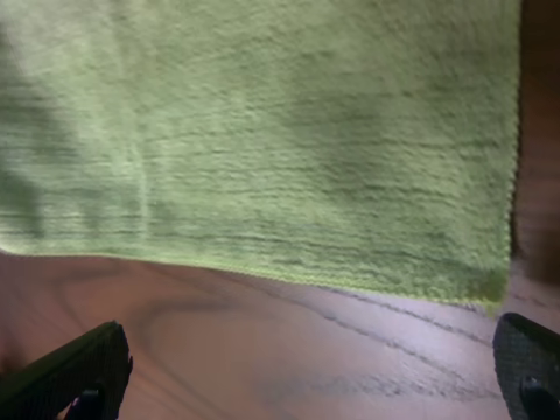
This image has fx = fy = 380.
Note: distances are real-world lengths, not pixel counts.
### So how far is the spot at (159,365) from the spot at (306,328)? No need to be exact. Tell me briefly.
Somewhere around 12 cm.

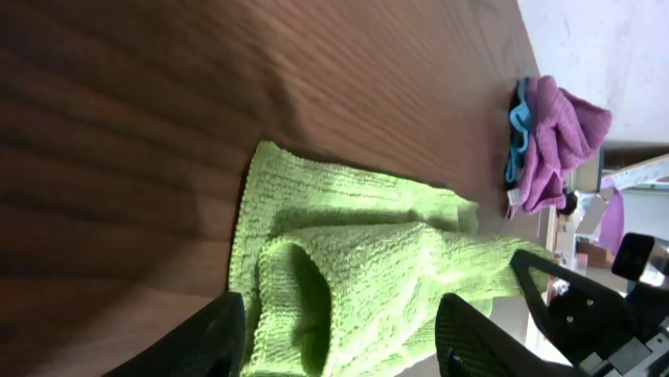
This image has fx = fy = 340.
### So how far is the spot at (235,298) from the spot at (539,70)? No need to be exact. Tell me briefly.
Somewhere around 85 cm.

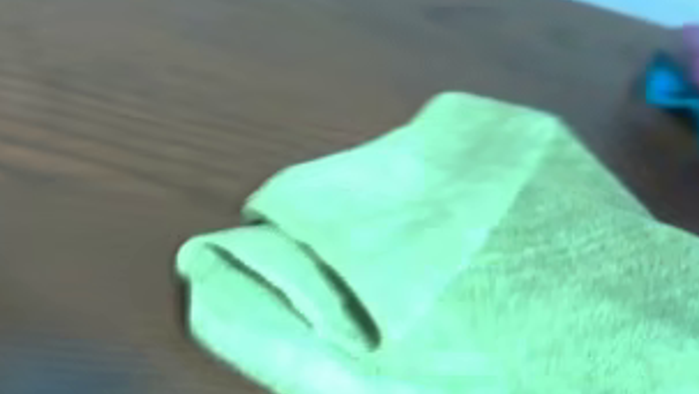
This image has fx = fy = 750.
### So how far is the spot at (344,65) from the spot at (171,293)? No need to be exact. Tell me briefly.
Somewhere around 24 cm.

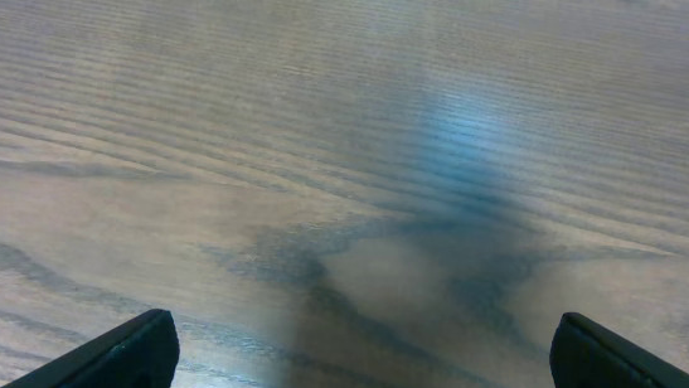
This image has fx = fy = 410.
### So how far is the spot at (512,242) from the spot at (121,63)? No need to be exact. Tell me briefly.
Somewhere around 24 cm.

